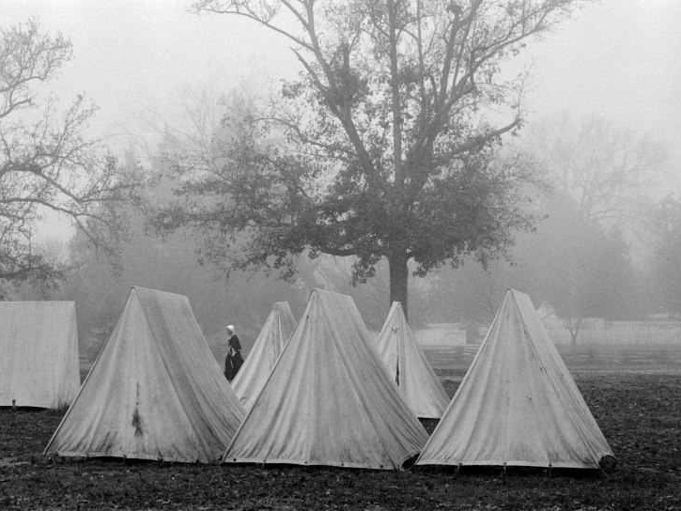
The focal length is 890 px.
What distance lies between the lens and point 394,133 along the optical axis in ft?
95.3

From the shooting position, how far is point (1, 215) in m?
32.1

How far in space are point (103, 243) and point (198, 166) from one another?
18.9ft

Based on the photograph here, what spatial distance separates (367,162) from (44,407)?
12843mm

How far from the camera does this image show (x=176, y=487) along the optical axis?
10179mm

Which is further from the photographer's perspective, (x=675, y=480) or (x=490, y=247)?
(x=490, y=247)

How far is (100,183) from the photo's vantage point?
112 ft

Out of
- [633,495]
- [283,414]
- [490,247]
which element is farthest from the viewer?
[490,247]

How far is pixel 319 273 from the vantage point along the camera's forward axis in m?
58.5

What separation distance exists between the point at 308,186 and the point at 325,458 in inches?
704

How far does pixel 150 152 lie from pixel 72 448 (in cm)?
6727

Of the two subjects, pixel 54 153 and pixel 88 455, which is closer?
pixel 88 455

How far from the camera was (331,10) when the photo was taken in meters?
29.8

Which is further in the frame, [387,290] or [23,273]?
[387,290]

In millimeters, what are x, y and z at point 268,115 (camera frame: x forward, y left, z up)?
(29489, 2385, 4631)

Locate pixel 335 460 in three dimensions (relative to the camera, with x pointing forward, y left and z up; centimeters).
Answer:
(1138, 6, -261)

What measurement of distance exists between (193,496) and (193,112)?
231 ft

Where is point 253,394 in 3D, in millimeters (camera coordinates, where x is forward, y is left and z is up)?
(18804, 1837, -2933)

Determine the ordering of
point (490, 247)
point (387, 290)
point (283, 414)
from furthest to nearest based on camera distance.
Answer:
point (387, 290) > point (490, 247) > point (283, 414)

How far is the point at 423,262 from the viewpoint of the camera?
2875cm

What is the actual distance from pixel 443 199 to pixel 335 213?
3405 mm

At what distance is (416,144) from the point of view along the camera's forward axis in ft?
92.0

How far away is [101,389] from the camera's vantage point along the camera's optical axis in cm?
1252
